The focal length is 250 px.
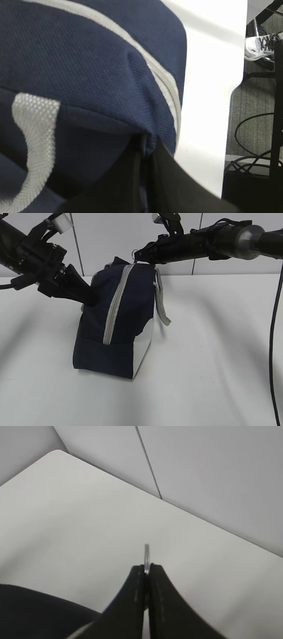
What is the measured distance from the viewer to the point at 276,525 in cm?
25.5

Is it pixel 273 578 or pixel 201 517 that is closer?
pixel 273 578

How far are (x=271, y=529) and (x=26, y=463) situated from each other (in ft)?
2.028

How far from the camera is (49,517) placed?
49.0cm

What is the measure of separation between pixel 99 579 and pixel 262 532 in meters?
0.214

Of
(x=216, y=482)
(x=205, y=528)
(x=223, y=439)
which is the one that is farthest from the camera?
(x=205, y=528)

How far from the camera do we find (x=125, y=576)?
336mm

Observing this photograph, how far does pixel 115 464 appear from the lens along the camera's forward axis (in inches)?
18.90

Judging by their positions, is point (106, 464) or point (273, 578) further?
point (106, 464)

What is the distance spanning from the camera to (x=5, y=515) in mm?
550

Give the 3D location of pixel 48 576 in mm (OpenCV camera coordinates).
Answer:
(-140, 66, 385)

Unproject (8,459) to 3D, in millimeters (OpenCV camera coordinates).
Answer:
(-328, -180, 635)

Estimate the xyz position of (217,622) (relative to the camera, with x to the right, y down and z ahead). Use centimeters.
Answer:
(7.8, 9.2, 25.7)

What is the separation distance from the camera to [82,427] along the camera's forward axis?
489mm

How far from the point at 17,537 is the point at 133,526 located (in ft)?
0.772

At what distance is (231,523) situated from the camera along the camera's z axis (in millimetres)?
313

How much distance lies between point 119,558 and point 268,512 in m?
0.201

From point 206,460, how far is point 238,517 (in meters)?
0.078

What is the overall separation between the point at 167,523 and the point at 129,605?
0.967 ft

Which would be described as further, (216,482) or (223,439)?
(216,482)

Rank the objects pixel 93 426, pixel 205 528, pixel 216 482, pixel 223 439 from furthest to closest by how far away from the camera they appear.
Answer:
1. pixel 93 426
2. pixel 205 528
3. pixel 216 482
4. pixel 223 439

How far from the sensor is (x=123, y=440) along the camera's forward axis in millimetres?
387

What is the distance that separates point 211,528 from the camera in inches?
13.30
